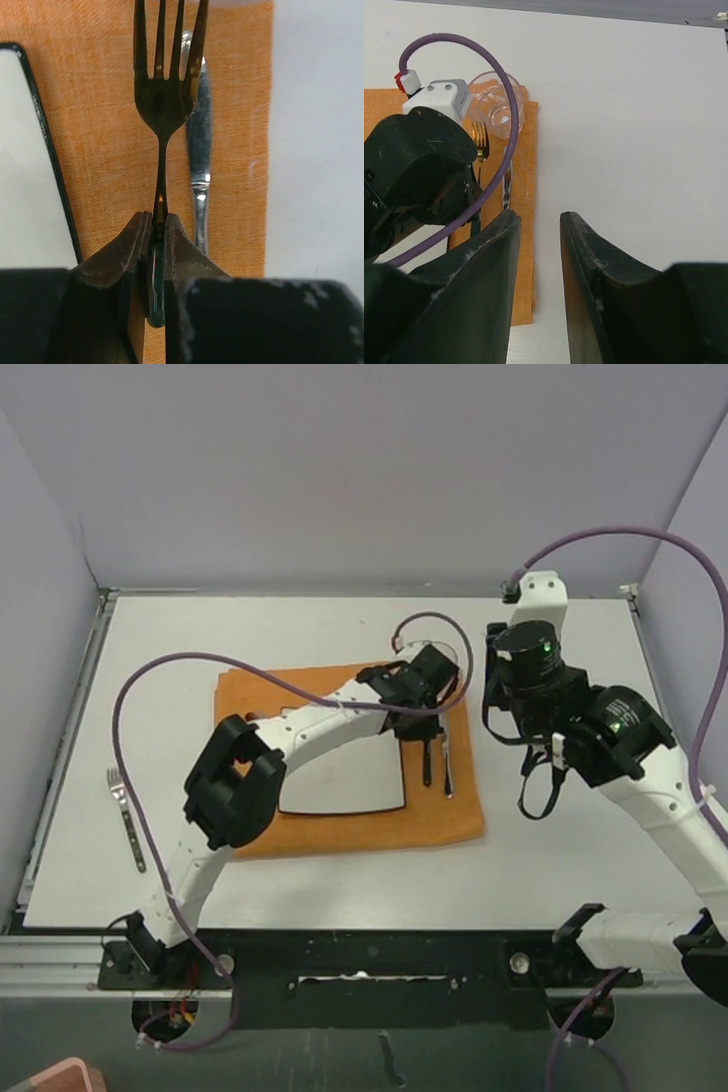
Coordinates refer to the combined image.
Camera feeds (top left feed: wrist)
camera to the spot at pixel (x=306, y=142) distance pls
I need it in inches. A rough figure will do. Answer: I'd estimate 9 inches.
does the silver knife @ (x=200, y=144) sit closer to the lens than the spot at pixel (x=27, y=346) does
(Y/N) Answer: N
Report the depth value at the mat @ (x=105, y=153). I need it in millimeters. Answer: It's 174 millimeters away.
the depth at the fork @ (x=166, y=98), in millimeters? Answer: The fork @ (x=166, y=98) sits about 120 millimeters away.
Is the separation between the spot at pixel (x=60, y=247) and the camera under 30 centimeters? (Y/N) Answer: Y
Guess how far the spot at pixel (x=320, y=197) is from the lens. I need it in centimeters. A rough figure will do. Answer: Around 24 centimeters.
